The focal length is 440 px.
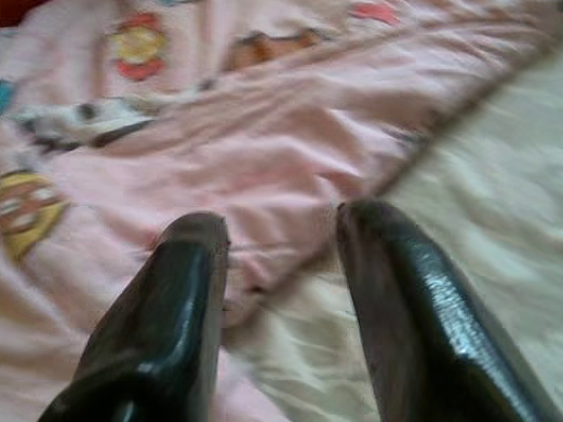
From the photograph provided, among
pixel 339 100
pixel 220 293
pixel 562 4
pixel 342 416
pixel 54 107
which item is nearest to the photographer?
pixel 220 293

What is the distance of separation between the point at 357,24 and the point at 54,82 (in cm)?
33.8

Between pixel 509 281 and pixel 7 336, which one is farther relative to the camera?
pixel 509 281

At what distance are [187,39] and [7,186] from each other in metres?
0.324

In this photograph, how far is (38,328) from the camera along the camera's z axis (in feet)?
0.691

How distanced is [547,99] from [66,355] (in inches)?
18.29

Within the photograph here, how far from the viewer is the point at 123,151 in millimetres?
369

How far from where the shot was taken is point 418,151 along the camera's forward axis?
15.13 inches

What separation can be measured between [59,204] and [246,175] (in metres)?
0.128

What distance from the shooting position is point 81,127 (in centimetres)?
38.7

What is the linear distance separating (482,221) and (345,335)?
147 millimetres

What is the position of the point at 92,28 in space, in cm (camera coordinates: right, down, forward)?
(-24.4, -23.5, 55.1)

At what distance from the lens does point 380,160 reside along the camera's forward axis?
13.34 inches

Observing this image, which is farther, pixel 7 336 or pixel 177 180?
pixel 177 180

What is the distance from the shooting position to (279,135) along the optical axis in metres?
0.346

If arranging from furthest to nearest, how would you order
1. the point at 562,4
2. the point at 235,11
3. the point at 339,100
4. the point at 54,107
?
the point at 235,11 → the point at 562,4 → the point at 54,107 → the point at 339,100

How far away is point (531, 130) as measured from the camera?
400 millimetres

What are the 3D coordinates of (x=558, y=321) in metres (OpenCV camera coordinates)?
(0.180, 0.072, 0.280)

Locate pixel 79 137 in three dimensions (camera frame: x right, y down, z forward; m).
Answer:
(-0.180, -0.065, 0.378)

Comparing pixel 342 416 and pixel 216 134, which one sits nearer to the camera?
pixel 342 416

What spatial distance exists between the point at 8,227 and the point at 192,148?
0.500 ft

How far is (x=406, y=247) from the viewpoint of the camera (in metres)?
0.071

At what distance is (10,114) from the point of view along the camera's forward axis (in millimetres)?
393
